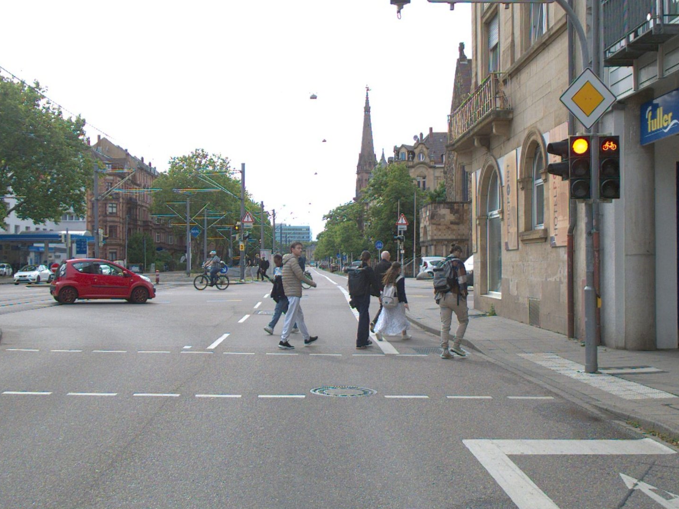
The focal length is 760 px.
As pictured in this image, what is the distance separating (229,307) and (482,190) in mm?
8961

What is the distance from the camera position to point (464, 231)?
239 feet

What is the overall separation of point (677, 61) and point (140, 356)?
29.1ft

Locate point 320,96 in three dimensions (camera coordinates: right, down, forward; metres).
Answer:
(-0.92, -7.42, 37.29)

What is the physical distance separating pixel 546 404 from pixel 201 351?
6274mm

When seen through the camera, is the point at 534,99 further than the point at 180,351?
Yes

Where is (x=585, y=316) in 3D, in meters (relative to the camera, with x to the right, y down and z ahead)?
(4.27, 1.03, 13.26)

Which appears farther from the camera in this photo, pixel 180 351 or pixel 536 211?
pixel 536 211

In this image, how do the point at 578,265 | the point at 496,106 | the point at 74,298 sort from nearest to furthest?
1. the point at 578,265
2. the point at 496,106
3. the point at 74,298

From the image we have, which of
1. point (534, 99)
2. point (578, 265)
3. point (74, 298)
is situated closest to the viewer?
point (578, 265)

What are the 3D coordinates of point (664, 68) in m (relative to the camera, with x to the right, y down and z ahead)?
(4.67, -2.56, 11.03)

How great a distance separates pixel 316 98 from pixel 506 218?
20.5 metres

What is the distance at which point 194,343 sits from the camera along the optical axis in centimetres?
1367

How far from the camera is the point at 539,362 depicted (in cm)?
1135

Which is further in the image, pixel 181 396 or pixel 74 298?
pixel 74 298

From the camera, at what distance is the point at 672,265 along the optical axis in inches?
498

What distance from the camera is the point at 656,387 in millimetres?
8919

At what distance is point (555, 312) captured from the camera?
1502 centimetres

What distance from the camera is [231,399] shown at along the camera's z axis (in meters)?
8.02

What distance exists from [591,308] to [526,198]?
449cm

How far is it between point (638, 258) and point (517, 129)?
19.4 ft

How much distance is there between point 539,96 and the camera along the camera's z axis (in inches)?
629

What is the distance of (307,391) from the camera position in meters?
8.61
